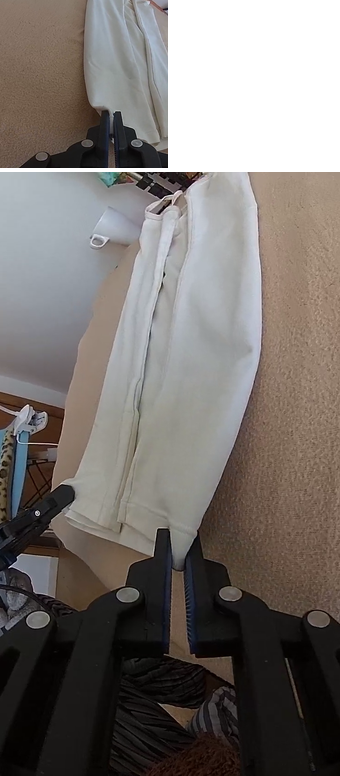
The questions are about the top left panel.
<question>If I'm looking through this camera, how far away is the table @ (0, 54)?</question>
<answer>Around 13.3 centimeters.</answer>
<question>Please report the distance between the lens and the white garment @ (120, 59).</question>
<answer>Around 20.2 centimeters.</answer>
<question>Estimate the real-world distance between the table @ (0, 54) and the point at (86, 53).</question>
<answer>Around 10.4 centimeters.</answer>
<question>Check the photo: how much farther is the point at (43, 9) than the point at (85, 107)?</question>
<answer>Around 3.3 centimeters.</answer>
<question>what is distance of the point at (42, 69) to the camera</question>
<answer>Around 15.0 centimeters.</answer>
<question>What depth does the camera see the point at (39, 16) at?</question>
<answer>Around 17.8 centimeters.</answer>
